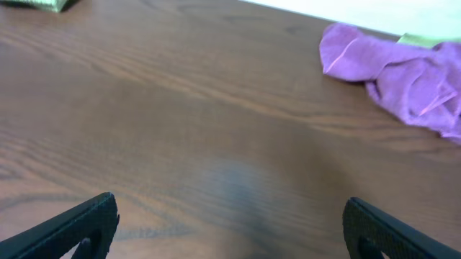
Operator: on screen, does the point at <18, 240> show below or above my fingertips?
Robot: below
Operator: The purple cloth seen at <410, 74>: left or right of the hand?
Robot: right
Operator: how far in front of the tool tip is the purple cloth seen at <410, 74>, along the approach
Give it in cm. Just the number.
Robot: 26.6
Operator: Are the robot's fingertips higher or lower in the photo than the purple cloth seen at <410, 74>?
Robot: lower
